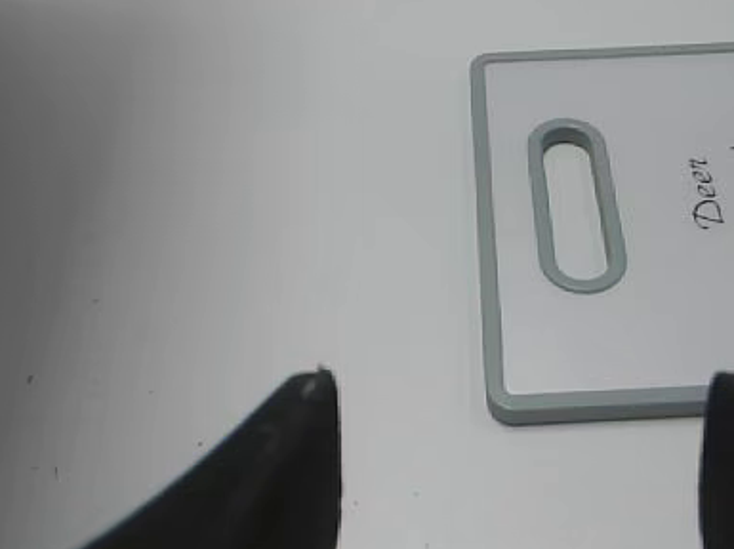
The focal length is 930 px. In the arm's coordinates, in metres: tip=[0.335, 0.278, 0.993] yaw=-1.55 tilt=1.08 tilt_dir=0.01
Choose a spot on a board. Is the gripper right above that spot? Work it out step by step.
Board: pixel (651, 340)
Spot straight below the gripper: below the image
Offset right in the image ≈ 0.065 m
Offset up in the image ≈ 0.165 m
Image right, in the arm's axes = (cos(yaw), sin(yaw)) = (cos(-1.55), sin(-1.55)) = (0.021, -1.000)
Image up, in the arm's axes = (-sin(yaw), cos(yaw)) = (1.000, 0.021)
Move = offset right · image right + offset up · image up = 0.065 · (0.021, -1.000) + 0.165 · (1.000, 0.021) = (0.166, -0.062) m
New position = tip + move = (0.335, 0.278) + (0.166, -0.062) = (0.501, 0.216) m
Distance to move = √(0.166² + (-0.062)²) = 0.177 m
Lined up (within 0.02 m)? 0.177 ≥ 0.02, so no
